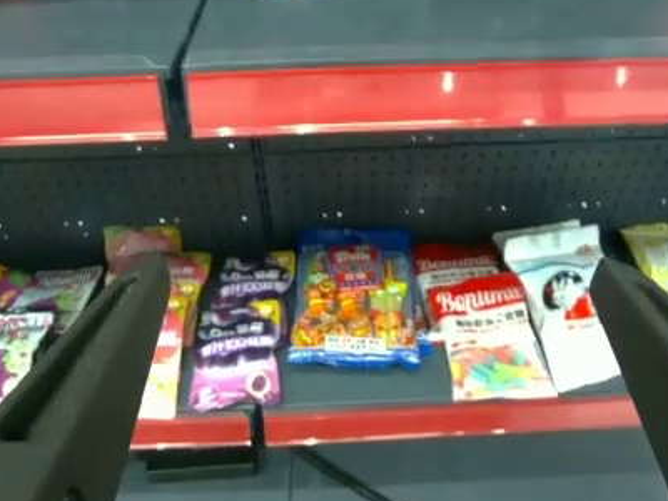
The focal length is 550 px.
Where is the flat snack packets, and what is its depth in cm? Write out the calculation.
Location: (361, 308)
Edge pixels: (294, 298), (414, 298)
Size in the image = 414 - 294 = 120 px
True size: about 15.5 cm
Depth = focal length * true size / size in the image = 550 * 15.5 / 120 = 71.0 cm
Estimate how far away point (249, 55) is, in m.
0.351
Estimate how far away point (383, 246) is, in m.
0.775
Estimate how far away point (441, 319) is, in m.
0.685
